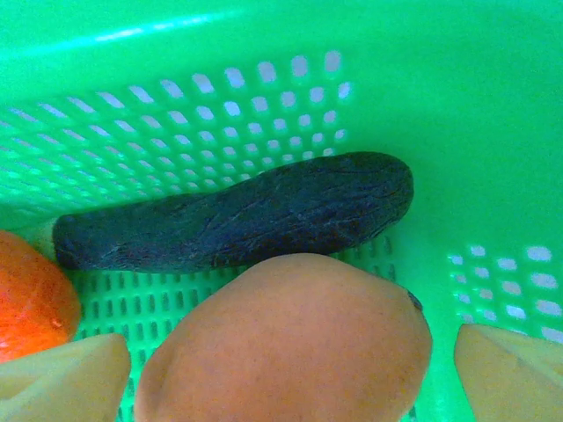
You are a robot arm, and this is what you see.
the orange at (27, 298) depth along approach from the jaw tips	2.5 centimeters
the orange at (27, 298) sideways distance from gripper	left 9.0 centimeters
